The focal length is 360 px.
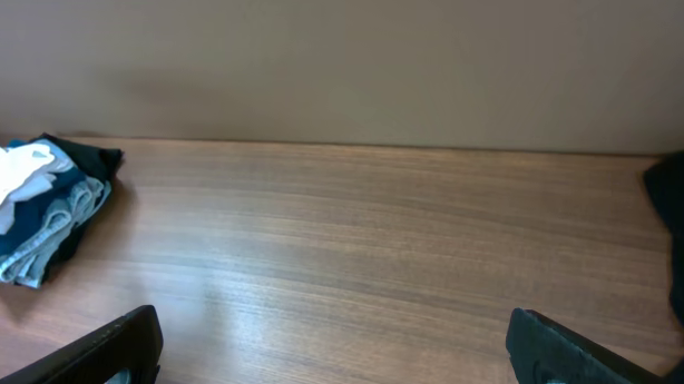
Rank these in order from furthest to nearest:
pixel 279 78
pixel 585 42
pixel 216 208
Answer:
pixel 216 208 > pixel 279 78 > pixel 585 42

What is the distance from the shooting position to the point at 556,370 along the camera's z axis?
76 mm

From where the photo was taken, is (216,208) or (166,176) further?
(166,176)

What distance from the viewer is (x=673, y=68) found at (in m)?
0.354

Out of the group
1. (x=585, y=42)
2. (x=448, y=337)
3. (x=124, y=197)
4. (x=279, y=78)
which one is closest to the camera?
(x=585, y=42)

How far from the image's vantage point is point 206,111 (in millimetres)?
583

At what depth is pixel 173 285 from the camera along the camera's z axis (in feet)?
1.770

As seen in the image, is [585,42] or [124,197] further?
[124,197]

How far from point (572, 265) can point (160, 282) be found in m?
0.569

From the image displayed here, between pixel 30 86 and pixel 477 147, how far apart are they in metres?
0.750

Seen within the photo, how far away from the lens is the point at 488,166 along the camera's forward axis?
52.2 cm

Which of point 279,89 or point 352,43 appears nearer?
point 352,43

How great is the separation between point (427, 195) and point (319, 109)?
199mm

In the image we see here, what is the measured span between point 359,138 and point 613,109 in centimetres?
32.7

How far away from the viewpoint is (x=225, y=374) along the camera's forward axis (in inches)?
18.18

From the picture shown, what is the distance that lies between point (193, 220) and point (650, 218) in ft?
2.103

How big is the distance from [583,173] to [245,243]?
1.604 ft

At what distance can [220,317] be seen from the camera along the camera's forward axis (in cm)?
50.0

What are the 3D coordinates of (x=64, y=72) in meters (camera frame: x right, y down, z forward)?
(-0.436, -0.187, 0.562)

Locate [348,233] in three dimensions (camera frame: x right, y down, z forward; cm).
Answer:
(0.9, 5.9, 52.0)

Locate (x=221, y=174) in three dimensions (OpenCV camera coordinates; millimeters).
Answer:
(-208, -31, 623)

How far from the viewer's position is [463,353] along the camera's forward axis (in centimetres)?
41.7

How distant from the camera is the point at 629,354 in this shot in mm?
384
